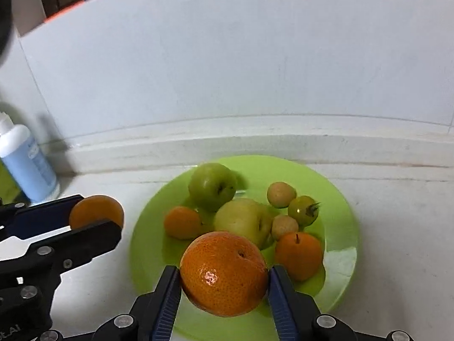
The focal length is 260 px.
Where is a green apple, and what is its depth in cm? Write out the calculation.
Pixel: (212, 181)
Edges: (202, 209), (221, 164)
Size in pixels = √((221 - 202)² + (209 - 164)²) = 49 px
True size ≈ 5.0 cm
Depth = focal length · true size / size in pixels = 260 · 5.0 / 49 = 26.5 cm
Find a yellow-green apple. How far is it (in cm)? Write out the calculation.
Pixel: (242, 220)
Edges: (219, 209), (270, 230)
Size in pixels = √((270 - 219)² + (230 - 209)²) = 55 px
True size ≈ 4.9 cm
Depth = focal length · true size / size in pixels = 260 · 4.9 / 55 = 23.2 cm
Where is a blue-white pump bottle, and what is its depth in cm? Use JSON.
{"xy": [23, 160], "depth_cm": 28.5}
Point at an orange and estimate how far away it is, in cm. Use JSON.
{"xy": [95, 210], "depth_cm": 14.2}
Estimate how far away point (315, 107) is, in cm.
28.5
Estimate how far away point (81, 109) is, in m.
0.32
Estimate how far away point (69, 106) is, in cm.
31.6
